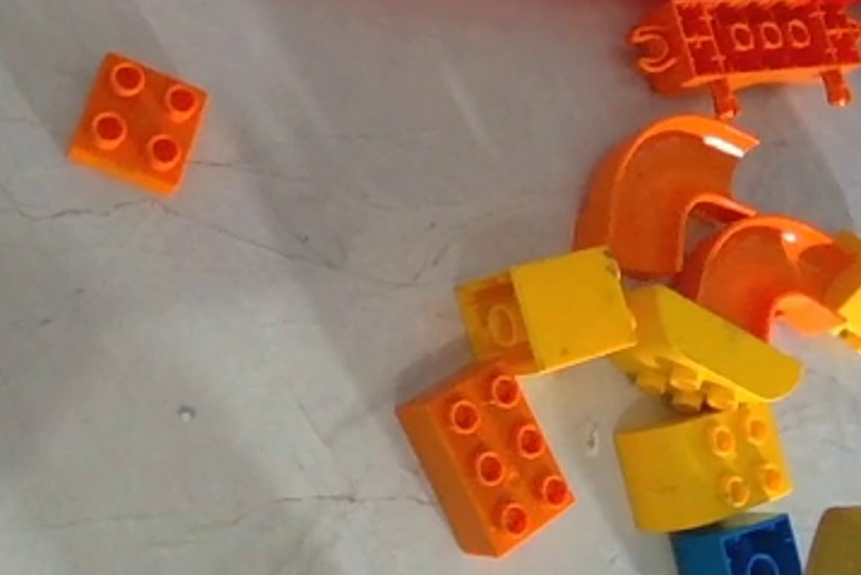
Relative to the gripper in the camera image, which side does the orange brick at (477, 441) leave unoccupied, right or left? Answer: left
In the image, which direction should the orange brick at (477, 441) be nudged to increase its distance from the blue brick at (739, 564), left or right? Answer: left
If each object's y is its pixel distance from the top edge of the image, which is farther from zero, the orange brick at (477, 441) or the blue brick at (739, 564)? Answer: the blue brick
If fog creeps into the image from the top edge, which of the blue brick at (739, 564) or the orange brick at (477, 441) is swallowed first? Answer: the orange brick
